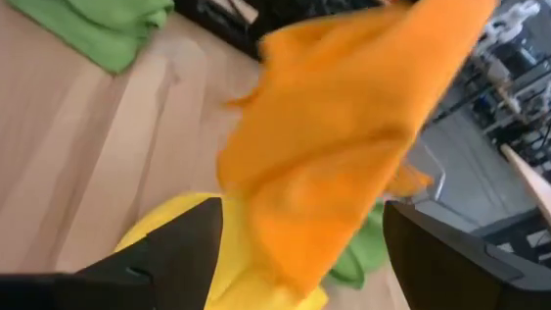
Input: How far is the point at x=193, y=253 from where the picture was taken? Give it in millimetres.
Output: 76
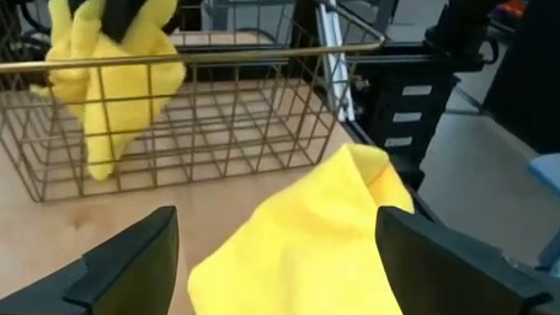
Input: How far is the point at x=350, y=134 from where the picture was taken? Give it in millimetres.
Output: 426
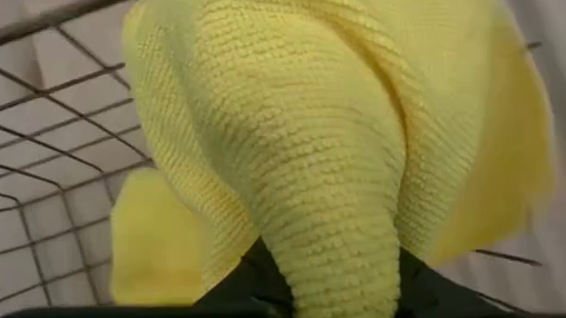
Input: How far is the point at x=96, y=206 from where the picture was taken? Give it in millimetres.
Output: 247
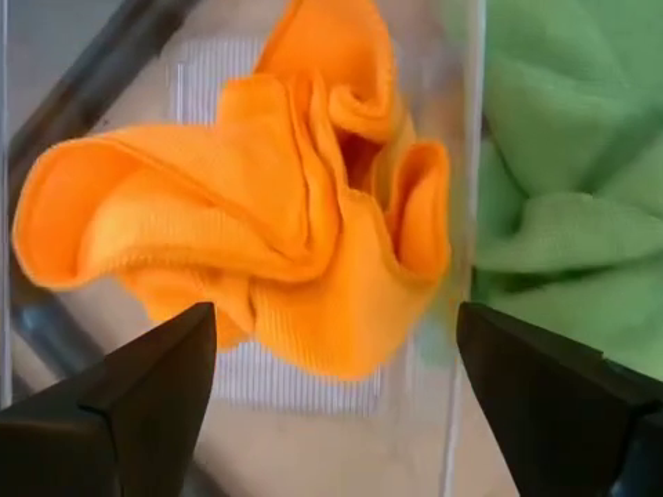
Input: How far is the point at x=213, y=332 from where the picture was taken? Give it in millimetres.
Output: 101
